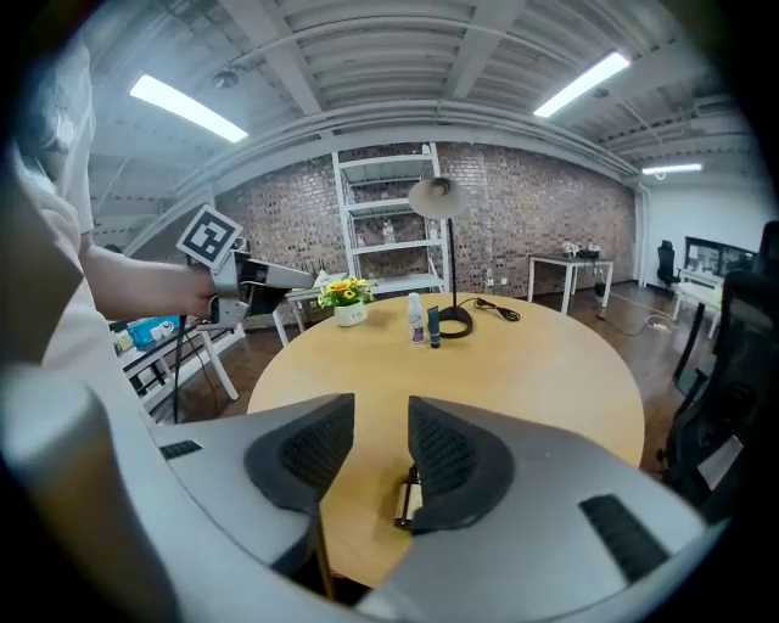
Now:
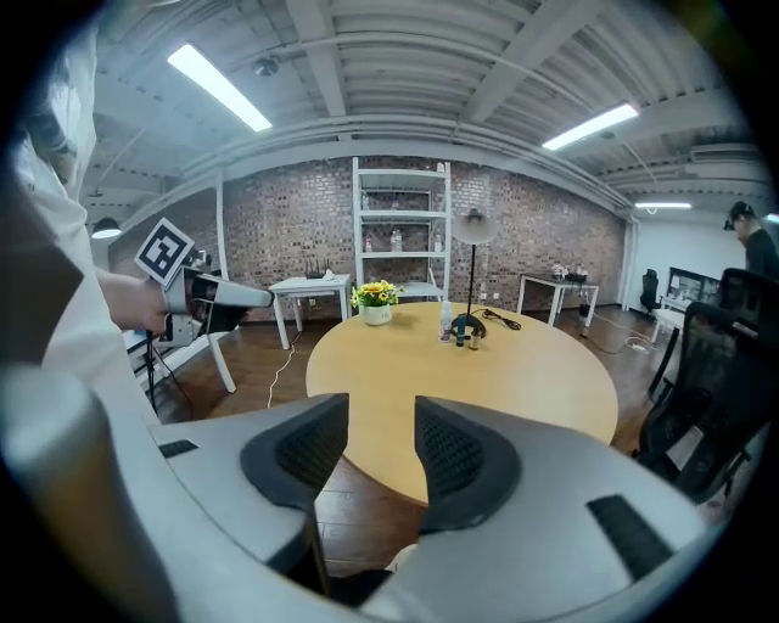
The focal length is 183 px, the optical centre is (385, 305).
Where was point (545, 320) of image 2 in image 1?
[558, 304]
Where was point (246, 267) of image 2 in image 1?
hidden
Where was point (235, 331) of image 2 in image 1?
[243, 338]
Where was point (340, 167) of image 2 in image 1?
[325, 165]
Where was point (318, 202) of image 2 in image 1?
[308, 203]
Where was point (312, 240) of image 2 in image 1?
[306, 242]
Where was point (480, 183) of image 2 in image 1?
[474, 162]
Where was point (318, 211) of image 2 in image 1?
[308, 212]
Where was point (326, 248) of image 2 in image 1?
[321, 249]
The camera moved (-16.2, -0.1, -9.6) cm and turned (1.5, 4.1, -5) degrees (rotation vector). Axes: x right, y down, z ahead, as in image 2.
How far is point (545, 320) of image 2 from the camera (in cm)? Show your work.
In image 1: (558, 304)
Lens distortion: too large to triangulate
Estimated depth ≈ 246.6 cm
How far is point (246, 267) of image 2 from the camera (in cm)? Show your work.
In image 1: hidden, so can't triangulate
Estimated depth ≈ 242.0 cm
